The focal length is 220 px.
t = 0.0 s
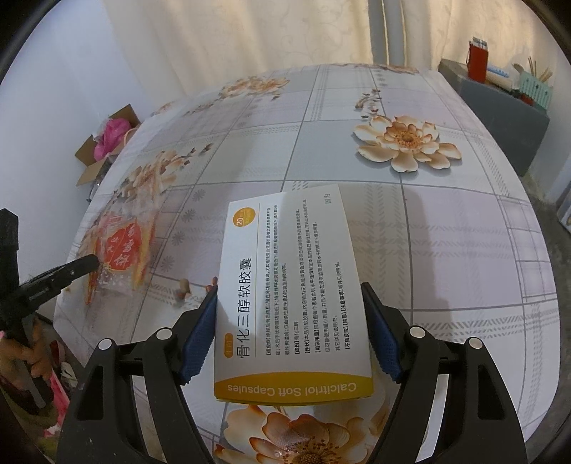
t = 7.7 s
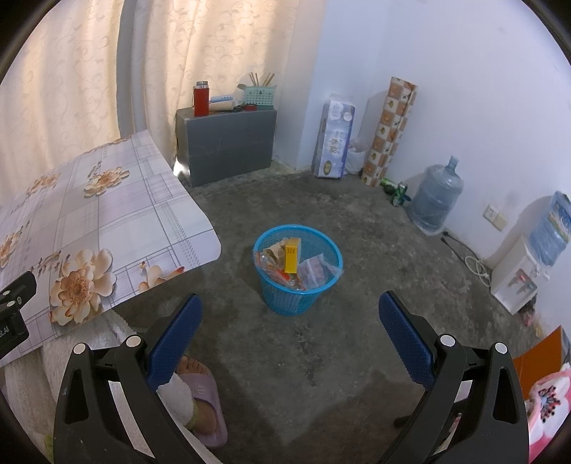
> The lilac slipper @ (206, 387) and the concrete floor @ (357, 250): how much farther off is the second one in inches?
Approximately 20.8 inches
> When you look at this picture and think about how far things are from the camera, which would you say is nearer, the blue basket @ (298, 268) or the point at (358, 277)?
The blue basket @ (298, 268)
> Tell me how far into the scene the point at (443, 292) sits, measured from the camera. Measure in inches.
Approximately 32.2 inches
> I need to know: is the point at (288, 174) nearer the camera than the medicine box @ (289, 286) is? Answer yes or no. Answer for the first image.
No
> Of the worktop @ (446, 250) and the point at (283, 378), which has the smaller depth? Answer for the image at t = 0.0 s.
The point at (283, 378)
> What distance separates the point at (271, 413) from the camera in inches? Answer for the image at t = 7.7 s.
Approximately 16.9 inches
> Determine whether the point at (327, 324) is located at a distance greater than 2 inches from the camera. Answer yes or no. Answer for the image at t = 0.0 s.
Yes
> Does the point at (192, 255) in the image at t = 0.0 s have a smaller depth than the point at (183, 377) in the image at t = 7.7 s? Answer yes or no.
Yes
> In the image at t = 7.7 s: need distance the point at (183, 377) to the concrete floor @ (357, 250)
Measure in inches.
Approximately 31.8 inches
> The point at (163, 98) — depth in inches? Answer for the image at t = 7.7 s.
Approximately 32.1 inches
